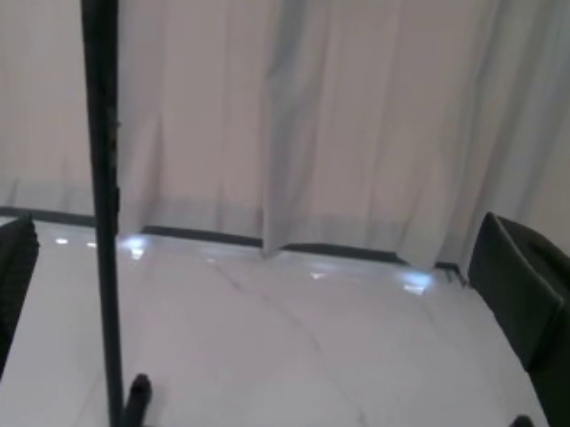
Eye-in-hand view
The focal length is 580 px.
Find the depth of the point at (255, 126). 149.8 cm
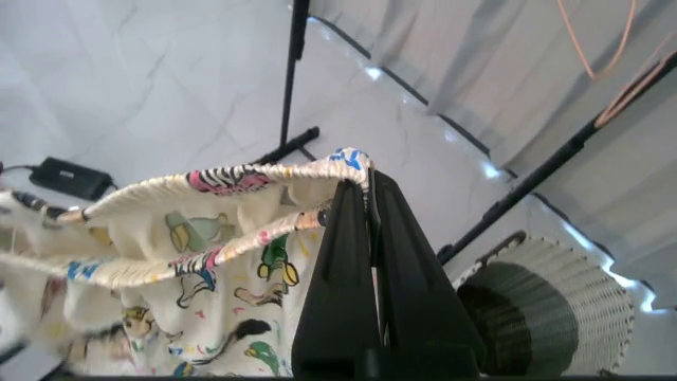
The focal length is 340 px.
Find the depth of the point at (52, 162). 110.8 cm
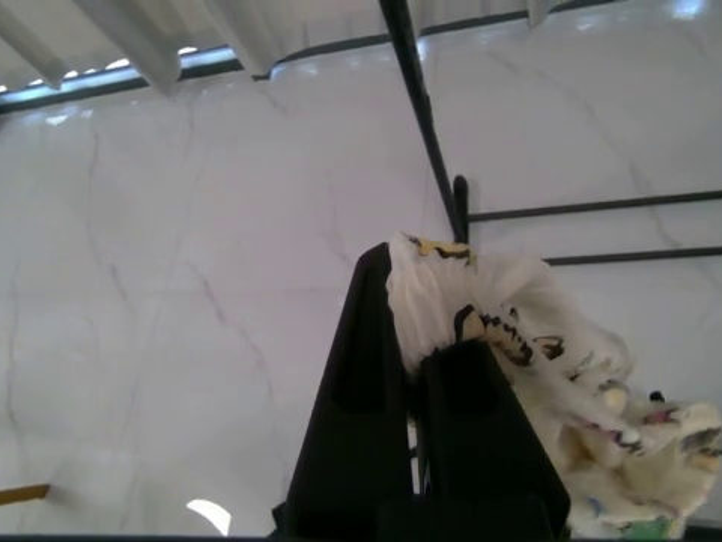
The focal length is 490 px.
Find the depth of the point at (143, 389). 136.9 cm
